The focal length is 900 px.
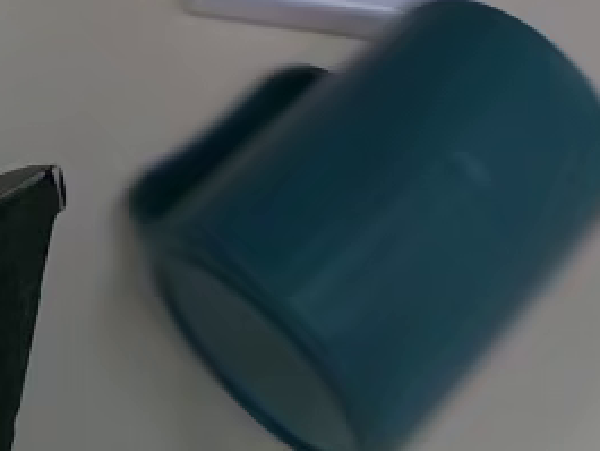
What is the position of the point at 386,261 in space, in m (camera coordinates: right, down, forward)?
(0.017, 0.007, 0.176)

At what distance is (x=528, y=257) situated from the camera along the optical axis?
0.194 m

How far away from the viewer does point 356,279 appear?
17.3 centimetres

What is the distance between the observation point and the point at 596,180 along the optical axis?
0.203 metres

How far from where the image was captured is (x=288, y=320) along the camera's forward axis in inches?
6.65

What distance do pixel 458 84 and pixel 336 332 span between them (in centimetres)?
6.2

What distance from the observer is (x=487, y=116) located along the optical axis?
0.625 feet

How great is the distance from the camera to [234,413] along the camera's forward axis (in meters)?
0.221

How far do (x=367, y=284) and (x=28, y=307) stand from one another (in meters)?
0.088

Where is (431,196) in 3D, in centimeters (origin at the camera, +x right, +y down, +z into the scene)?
(2.7, -0.6, 18.2)

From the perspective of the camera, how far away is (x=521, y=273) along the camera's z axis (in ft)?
0.637

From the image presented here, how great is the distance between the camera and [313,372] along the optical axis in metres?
0.173

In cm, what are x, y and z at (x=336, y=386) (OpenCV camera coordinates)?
(0.7, 3.0, 17.2)

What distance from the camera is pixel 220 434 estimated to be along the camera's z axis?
0.219 m
